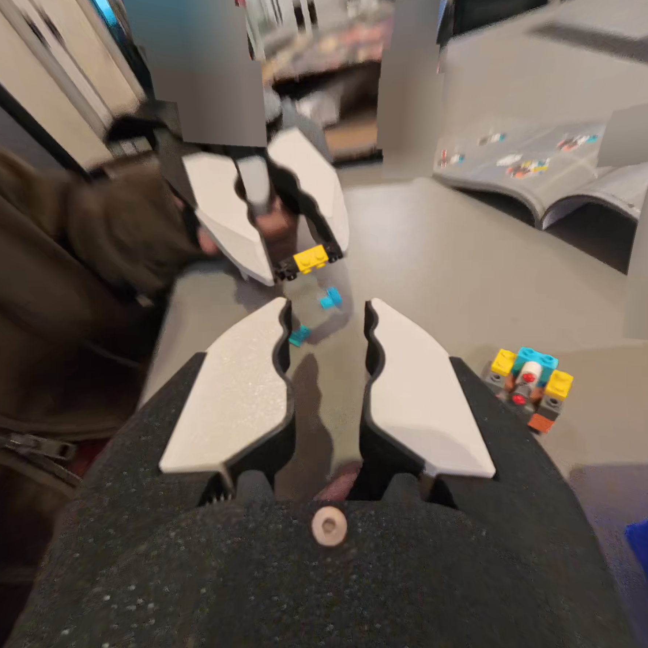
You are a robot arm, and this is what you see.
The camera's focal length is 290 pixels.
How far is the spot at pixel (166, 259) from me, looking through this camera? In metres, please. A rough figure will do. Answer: 0.31 m.
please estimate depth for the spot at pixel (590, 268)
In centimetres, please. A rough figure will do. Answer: 19 cm.
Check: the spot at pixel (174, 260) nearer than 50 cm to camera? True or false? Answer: True.
